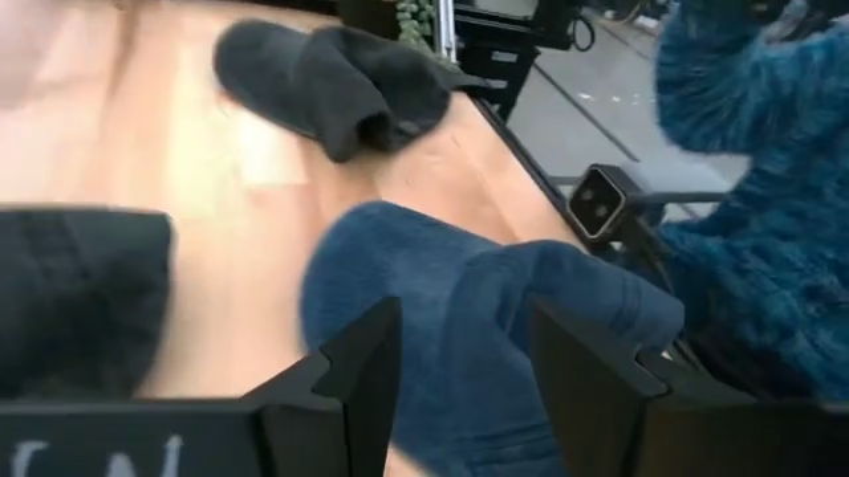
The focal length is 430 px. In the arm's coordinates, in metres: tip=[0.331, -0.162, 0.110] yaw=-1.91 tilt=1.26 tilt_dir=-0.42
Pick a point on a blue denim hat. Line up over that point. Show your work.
Blue denim hat: pixel (472, 429)
Spot straight below the gripper: below the picture
Gap right in the picture ≈ 0.030 m
Gap up in the picture ≈ 0.017 m
Picture right, in the arm's axes = (cos(yaw), sin(yaw)) = (cos(-1.91), sin(-1.91)) = (-0.333, -0.943)
Picture up, in the arm's axes = (-sin(yaw), cos(yaw)) = (0.943, -0.333)
Move = gap right × picture right + gap up × picture up = 0.030 × (-0.333, -0.943) + 0.017 × (0.943, -0.333) = (0.006, -0.034) m
Target = tip + move = (0.331, -0.162) + (0.006, -0.034) = (0.337, -0.196) m
Length of the move = √(0.006² + (-0.034)²) = 0.035 m
Already lined up (within 0.02 m)? 0.035 ≥ 0.02, so no
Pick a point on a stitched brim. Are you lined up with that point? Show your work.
Stitched brim: pixel (258, 48)
Spot straight below the gripper: below the picture
Gap right in the picture ≈ -0.153 m
Gap up in the picture ≈ 0.329 m
Picture right, in the arm's axes = (cos(yaw), sin(yaw)) = (cos(-1.91), sin(-1.91)) = (-0.333, -0.943)
Picture up, in the arm's axes = (-sin(yaw), cos(yaw)) = (0.943, -0.333)
Move = gap right × picture right + gap up × picture up = -0.153 × (-0.333, -0.943) + 0.329 × (0.943, -0.333) = (0.361, 0.035) m
Target = tip + move = (0.331, -0.162) + (0.361, 0.035) = (0.692, -0.127) m
Length of the move = √(0.361² + 0.035²) = 0.363 m
Lined up (within 0.02 m)? 0.363 ≥ 0.02, so no
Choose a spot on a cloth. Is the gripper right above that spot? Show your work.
Cloth: pixel (337, 84)
Spot straight below the gripper: below the picture
Gap right in the picture ≈ -0.074 m
Gap up in the picture ≈ 0.279 m
Picture right, in the arm's axes = (cos(yaw), sin(yaw)) = (cos(-1.91), sin(-1.91)) = (-0.333, -0.943)
Picture up, in the arm's axes = (-sin(yaw), cos(yaw)) = (0.943, -0.333)
Move = gap right × picture right + gap up × picture up = -0.074 × (-0.333, -0.943) + 0.279 × (0.943, -0.333) = (0.288, -0.023) m
Target = tip + move = (0.331, -0.162) + (0.288, -0.023) = (0.619, -0.185) m
Length of the move = √(0.288² + (-0.023)²) = 0.289 m
Lined up (within 0.02 m)? 0.289 ≥ 0.02, so no
